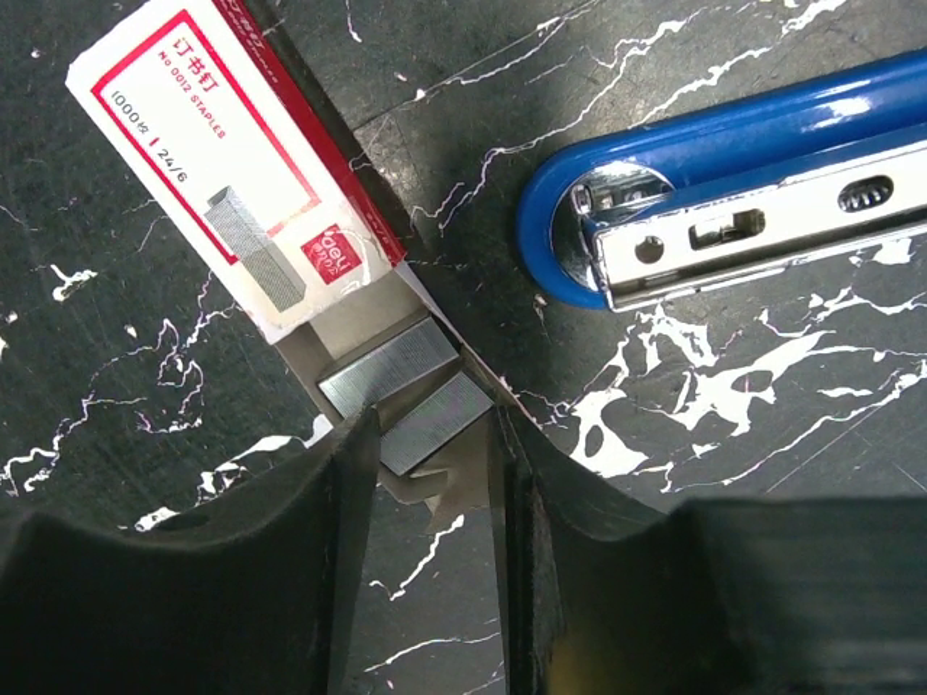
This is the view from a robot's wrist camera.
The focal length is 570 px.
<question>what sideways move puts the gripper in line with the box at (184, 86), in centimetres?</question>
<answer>Something like 4.7 centimetres left.</answer>
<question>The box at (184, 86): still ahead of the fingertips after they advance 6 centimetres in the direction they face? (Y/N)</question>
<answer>N</answer>
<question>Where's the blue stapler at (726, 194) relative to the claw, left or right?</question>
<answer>Pretty sure it's right.</answer>
